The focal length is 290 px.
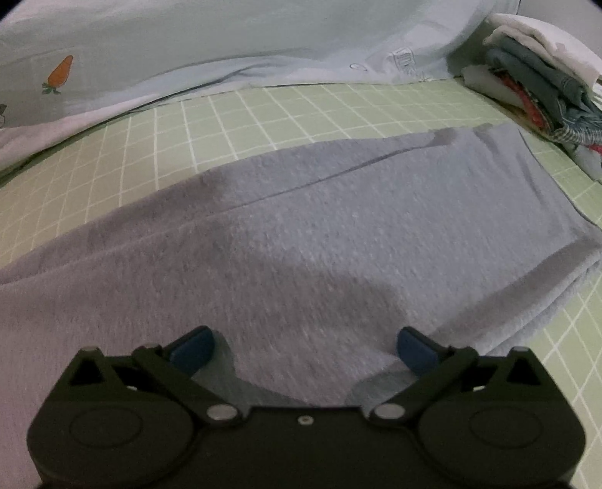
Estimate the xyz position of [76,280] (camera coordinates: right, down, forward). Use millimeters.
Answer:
(-157, 22, 152)

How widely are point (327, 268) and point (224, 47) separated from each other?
1.060 feet

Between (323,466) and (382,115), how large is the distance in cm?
34.3

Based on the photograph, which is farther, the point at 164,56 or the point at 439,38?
the point at 439,38

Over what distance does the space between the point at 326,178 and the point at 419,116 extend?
0.656 feet

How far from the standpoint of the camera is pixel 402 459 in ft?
0.12

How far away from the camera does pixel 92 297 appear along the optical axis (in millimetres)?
147

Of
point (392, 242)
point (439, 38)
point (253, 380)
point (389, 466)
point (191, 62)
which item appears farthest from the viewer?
point (439, 38)

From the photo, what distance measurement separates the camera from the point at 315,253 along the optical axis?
0.17m

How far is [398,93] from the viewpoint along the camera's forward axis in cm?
35.8

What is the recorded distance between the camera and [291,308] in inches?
5.94

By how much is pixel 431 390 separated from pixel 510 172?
0.971ft

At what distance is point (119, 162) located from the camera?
9.56 inches

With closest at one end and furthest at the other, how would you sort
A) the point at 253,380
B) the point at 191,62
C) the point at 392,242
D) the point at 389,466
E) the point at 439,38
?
the point at 389,466, the point at 253,380, the point at 392,242, the point at 191,62, the point at 439,38

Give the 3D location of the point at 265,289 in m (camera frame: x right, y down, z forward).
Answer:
(-0.020, 0.025, 0.157)

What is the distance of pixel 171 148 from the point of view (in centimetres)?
25.3

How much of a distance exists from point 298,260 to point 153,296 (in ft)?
0.30

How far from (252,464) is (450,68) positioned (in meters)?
0.67

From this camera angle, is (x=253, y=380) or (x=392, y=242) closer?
(x=253, y=380)

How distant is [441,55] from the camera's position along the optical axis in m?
0.42

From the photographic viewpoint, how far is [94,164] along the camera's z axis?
24.4cm

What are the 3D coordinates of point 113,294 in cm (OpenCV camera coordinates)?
(-11.9, 3.0, 15.0)

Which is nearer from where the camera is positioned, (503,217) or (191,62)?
(503,217)
